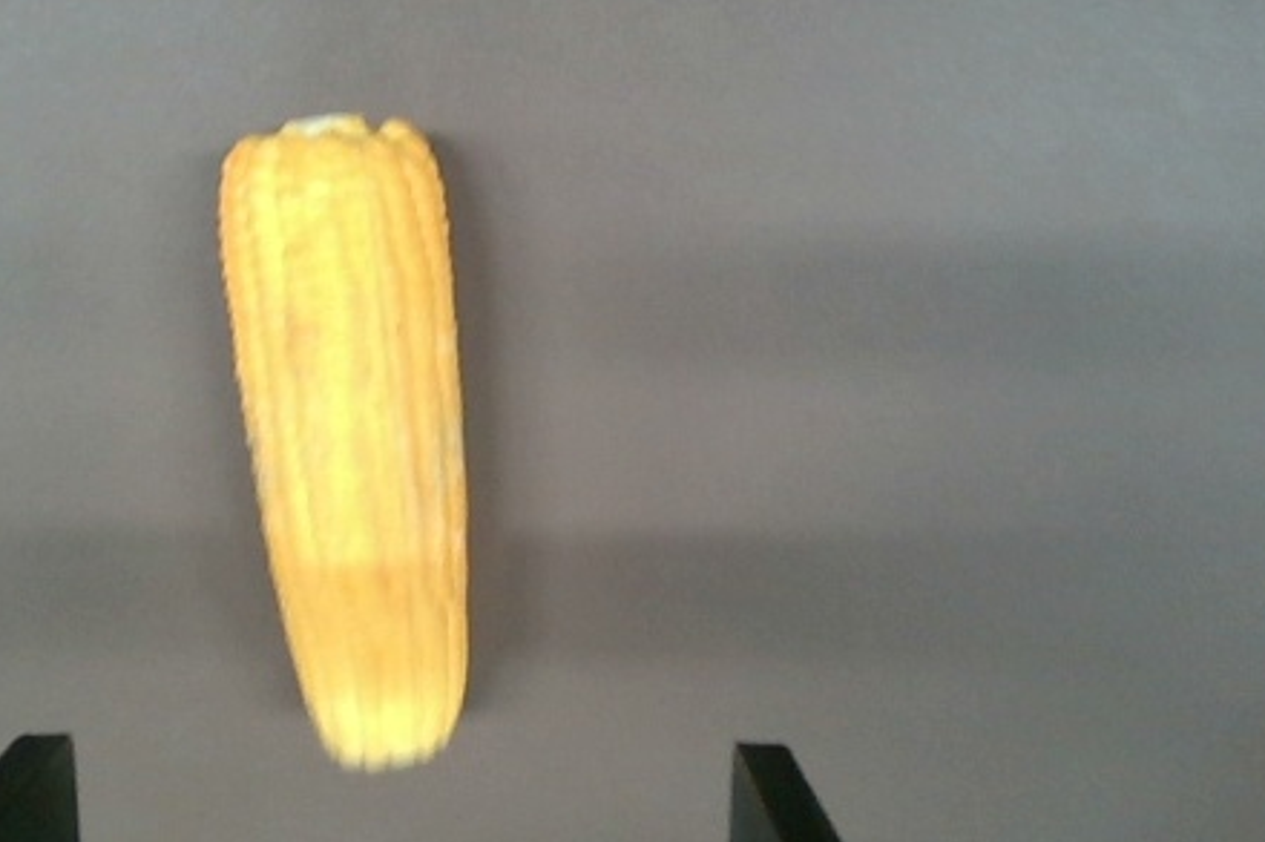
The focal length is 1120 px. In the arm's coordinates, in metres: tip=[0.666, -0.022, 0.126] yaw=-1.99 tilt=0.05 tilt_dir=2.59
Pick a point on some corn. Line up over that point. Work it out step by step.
Corn: at (329, 202)
Where the gripper would land: (439, 555)
Error right in the image ≈ -0.022 m
Error up in the image ≈ 0.081 m
Image right, in the arm's axes = (cos(yaw), sin(yaw)) = (cos(-1.99), sin(-1.99)) = (-0.407, -0.913)
Image up, in the arm's axes = (-sin(yaw), cos(yaw)) = (0.913, -0.407)
Move = error right * image right + error up * image up = -0.022 * (-0.407, -0.913) + 0.081 * (0.913, -0.407) = (0.083, -0.013) m
Goal = tip + move = (0.666, -0.022) + (0.083, -0.013) = (0.749, -0.035) m
Distance to move = sqrt(0.083^2 + (-0.013)^2) = 0.084 m
Already lined up (within 0.02 m)? 0.084 >= 0.02, so no
